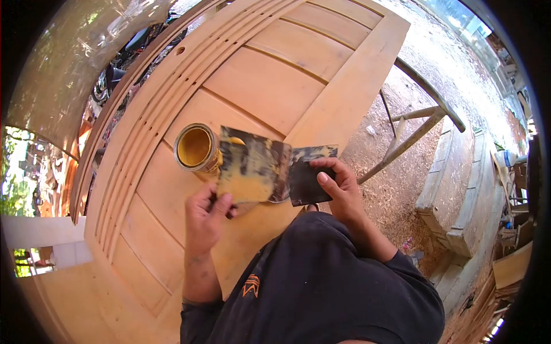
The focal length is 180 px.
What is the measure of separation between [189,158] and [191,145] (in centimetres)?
3.4

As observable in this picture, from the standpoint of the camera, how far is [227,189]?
0.819 ft

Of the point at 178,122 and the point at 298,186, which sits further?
the point at 178,122

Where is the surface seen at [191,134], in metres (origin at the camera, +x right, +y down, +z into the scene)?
(-0.197, -0.112, 0.399)

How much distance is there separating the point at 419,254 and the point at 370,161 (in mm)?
1101

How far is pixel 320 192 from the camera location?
0.969 ft

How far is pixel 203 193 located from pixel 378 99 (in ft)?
5.638

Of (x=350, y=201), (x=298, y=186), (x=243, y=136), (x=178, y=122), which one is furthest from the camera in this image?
(x=178, y=122)

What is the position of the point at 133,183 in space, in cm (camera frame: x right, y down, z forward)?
(-48.9, 1.5, 49.2)

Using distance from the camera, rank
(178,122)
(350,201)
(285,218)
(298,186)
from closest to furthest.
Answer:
1. (350,201)
2. (298,186)
3. (285,218)
4. (178,122)

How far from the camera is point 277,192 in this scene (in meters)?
0.263

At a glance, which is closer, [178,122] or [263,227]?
[263,227]

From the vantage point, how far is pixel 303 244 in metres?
0.311

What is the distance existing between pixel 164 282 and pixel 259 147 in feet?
1.888

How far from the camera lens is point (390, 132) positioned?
4.254 feet

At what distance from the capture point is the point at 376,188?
125.8 cm

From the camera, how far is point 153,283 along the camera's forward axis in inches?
17.85

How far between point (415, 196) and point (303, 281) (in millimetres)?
1597

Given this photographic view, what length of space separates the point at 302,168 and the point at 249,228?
233mm

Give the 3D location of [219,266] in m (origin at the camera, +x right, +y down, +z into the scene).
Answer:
(-0.142, 0.242, 0.433)

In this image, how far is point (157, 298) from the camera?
0.454 metres

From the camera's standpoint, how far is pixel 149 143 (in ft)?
1.621

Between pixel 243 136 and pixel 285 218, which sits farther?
pixel 285 218
